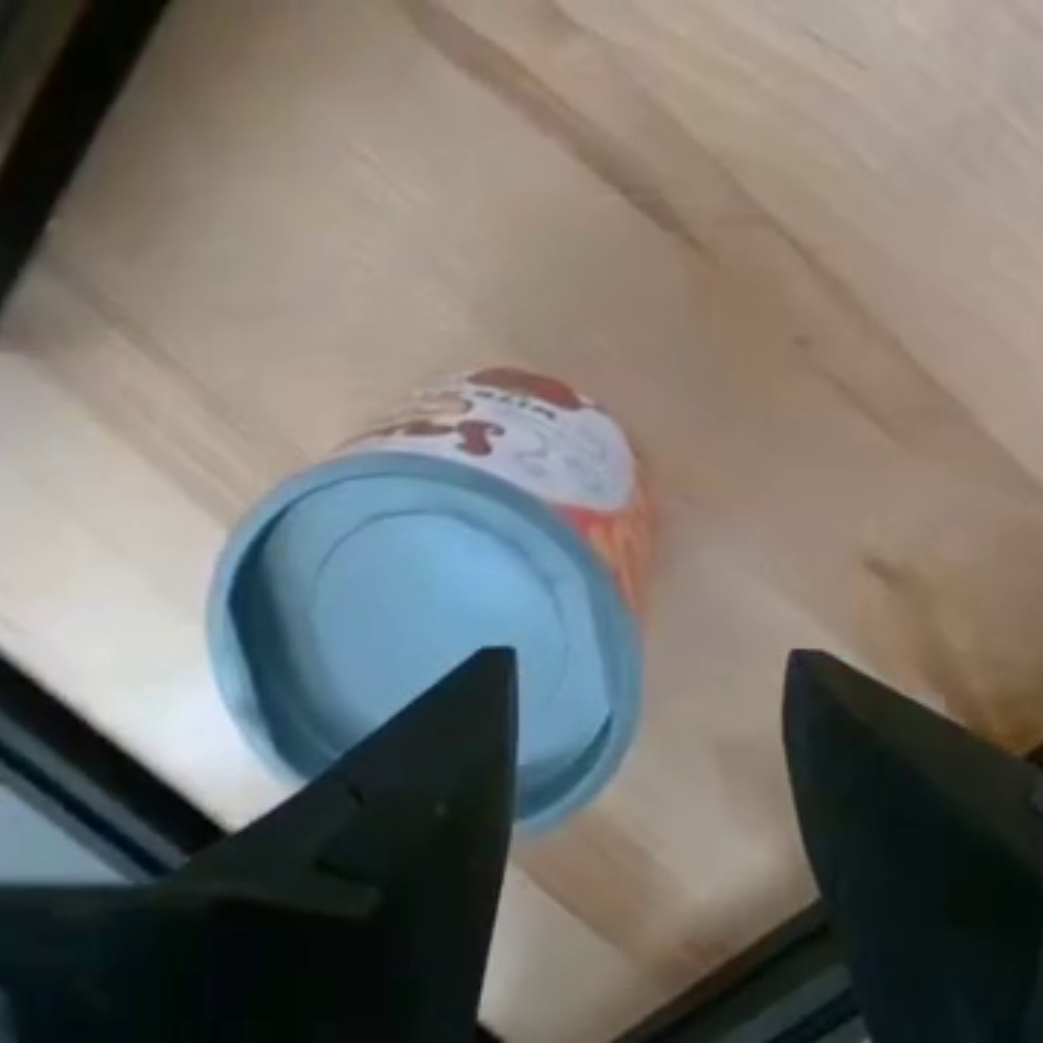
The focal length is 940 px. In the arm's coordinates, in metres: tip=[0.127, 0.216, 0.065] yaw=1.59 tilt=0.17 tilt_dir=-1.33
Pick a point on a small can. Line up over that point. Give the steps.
Small can: pixel (447, 546)
Going straight down, the gripper lands at: (694, 465)
Offset right in the picture ≈ -0.034 m
Offset up in the picture ≈ 0.002 m
Picture right, in the arm's axes = (cos(yaw), sin(yaw)) = (cos(1.59), sin(1.59)) = (-0.019, 1.000)
Picture up, in the arm's axes = (-sin(yaw), cos(yaw)) = (-1.000, -0.019)
Move = offset right * picture right + offset up * picture up = -0.034 * (-0.019, 1.000) + 0.002 * (-1.000, -0.019) = (-0.001, -0.034) m
Target = tip + move = (0.127, 0.216) + (-0.001, -0.034) = (0.126, 0.182) m
Length of the move = sqrt((-0.001)^2 + (-0.034)^2) = 0.034 m
Lined up already (within 0.02 m)? 0.034 >= 0.02, so no
